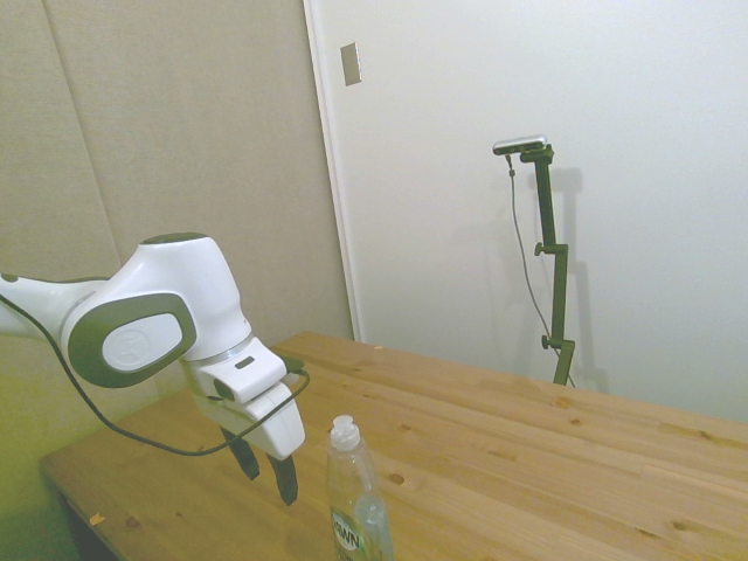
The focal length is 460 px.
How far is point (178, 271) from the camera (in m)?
0.462
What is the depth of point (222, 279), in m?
0.492
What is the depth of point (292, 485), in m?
0.561
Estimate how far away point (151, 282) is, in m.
0.449
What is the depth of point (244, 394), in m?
0.468
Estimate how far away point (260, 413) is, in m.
0.474
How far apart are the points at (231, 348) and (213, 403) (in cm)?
11.8
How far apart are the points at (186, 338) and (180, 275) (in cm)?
6.4
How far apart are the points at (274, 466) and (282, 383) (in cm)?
11.1
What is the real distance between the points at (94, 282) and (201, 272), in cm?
14.9
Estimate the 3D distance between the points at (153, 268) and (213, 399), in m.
0.169
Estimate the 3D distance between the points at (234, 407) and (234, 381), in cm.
7.6
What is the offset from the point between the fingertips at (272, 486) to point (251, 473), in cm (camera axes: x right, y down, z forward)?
-3.4, -0.7, 2.3
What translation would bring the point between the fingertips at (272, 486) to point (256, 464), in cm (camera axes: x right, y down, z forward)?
-2.8, -1.8, 2.7
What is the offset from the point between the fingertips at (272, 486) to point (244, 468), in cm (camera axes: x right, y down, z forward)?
-4.1, -1.9, 1.4
